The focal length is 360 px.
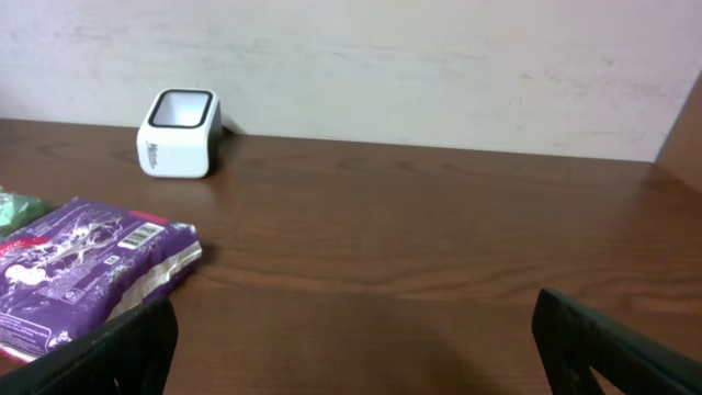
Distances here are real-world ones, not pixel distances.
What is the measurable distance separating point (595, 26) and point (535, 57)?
8.5cm

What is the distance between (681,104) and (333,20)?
0.563 meters

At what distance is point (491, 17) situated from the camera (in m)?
0.505

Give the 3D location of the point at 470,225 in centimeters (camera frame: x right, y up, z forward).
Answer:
(14.3, -3.4, 41.6)

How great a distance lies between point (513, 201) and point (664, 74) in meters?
0.335

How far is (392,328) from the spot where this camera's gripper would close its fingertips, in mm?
208

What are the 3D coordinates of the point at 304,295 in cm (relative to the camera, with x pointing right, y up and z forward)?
(-3.8, -8.7, 31.1)

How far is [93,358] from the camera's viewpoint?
66 mm

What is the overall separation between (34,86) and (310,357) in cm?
64.4

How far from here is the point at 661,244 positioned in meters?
0.408

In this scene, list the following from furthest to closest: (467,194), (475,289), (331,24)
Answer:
(331,24) → (467,194) → (475,289)

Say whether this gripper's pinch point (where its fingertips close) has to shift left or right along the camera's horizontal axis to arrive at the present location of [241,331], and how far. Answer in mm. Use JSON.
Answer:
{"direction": "left", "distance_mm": 82}

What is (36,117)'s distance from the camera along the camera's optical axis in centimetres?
59.8

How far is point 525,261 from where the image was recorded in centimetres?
36.8

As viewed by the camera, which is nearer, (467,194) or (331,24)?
(467,194)

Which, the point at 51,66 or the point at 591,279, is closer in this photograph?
the point at 591,279

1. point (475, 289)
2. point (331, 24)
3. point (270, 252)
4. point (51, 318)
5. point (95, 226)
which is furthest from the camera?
point (331, 24)

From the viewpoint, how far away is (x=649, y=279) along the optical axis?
0.356 m

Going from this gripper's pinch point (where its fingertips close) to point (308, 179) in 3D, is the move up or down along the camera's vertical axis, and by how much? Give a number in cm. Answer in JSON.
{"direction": "up", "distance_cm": 5.8}

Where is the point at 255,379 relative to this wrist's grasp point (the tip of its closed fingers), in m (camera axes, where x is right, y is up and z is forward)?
(-0.064, -0.092, 0.150)

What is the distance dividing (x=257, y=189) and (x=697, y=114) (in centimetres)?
66.6

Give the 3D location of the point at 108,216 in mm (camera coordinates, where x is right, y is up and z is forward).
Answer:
(-198, -17, 292)

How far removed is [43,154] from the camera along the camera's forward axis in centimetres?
50.7

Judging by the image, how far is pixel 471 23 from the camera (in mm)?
510

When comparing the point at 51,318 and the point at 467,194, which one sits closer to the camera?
the point at 51,318

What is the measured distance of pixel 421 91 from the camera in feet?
1.838

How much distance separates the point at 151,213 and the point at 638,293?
51.0 centimetres
